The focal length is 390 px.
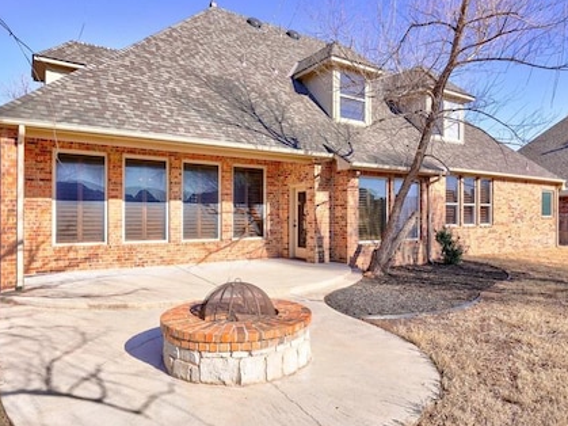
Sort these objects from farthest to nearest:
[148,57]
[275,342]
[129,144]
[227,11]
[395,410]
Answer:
[227,11] > [148,57] > [129,144] > [275,342] > [395,410]

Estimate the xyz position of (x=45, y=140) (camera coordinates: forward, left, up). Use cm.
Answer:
(840, 506, 154)

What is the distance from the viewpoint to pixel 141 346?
475cm

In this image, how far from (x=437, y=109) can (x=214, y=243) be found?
21.2ft

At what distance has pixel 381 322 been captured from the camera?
594cm

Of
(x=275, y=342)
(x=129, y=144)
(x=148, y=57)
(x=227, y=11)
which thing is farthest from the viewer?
(x=227, y=11)

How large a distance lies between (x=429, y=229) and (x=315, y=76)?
20.2 feet

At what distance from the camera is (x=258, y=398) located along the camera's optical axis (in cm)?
351

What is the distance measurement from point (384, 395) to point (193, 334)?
1.86 meters

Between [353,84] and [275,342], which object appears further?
[353,84]

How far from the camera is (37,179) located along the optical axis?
8.39m

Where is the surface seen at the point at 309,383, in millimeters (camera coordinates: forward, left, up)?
(3800, -253, -1663)

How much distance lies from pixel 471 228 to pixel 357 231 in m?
5.95

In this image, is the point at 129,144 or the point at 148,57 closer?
the point at 129,144

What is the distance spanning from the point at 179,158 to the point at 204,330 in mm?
6784

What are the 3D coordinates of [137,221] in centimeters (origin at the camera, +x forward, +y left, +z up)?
(939, 349, -21)

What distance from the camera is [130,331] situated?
5.29 meters

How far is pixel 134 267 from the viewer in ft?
30.3

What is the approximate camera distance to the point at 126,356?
445 cm

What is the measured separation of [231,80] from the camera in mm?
11465

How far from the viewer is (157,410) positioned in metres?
3.27

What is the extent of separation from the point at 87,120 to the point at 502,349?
7774 mm

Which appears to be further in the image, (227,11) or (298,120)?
(227,11)
